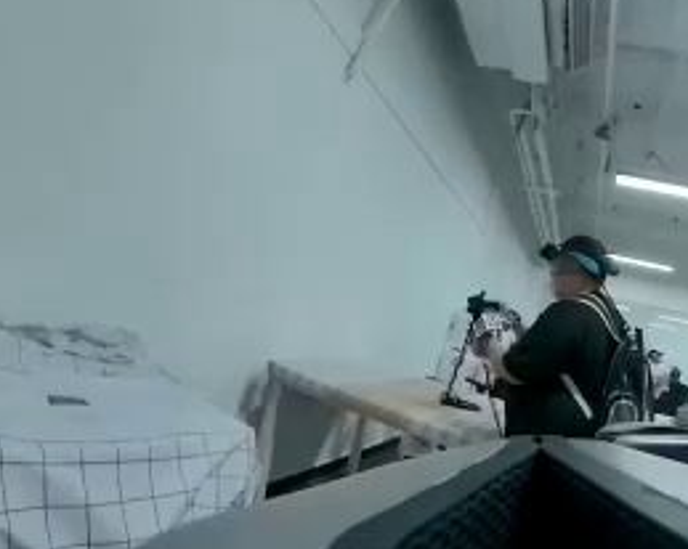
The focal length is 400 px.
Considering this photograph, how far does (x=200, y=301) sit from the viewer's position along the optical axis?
1.579m

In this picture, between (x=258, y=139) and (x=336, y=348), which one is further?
(x=336, y=348)

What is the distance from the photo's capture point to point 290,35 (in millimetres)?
1505

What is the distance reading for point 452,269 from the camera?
3377mm

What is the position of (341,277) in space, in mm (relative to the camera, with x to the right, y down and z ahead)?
(-16, 14, 2207)

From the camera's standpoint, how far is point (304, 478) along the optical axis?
7.508ft

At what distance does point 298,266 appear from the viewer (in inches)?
76.47

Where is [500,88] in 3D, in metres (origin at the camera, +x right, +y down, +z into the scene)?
(1.277, -1.675, 3.149)

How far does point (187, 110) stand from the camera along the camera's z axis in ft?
4.341

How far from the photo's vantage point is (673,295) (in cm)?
416.8

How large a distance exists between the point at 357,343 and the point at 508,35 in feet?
6.702

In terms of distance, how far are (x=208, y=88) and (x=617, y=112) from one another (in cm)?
335.5

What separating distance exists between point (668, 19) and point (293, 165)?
239.5 centimetres

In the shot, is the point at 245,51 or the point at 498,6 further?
the point at 498,6

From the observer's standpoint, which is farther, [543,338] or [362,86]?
[362,86]

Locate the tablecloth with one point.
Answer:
(54, 449)

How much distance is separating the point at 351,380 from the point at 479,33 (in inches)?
80.40

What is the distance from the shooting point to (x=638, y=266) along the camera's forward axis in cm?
453.8
